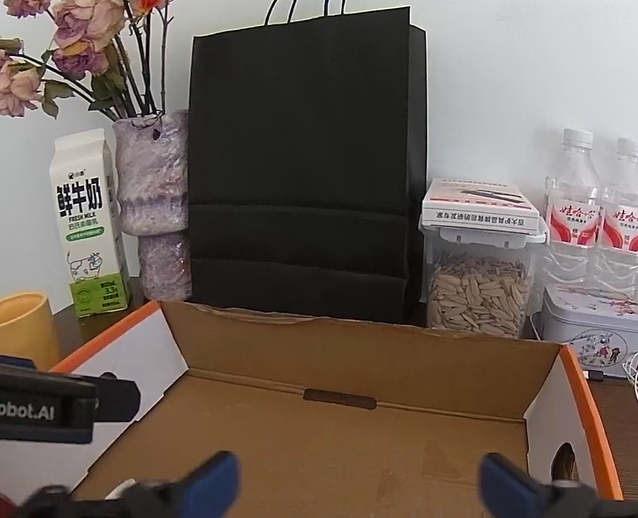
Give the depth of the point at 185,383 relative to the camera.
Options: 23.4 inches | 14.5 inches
14.5 inches
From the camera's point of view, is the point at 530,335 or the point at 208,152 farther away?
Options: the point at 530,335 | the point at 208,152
the point at 208,152
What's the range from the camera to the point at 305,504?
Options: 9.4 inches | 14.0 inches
9.4 inches
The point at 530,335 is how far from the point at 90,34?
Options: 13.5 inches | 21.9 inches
21.9 inches
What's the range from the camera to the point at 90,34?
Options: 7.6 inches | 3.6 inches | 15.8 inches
15.8 inches
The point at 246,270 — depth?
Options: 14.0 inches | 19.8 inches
19.8 inches
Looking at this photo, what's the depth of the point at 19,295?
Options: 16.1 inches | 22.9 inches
16.1 inches
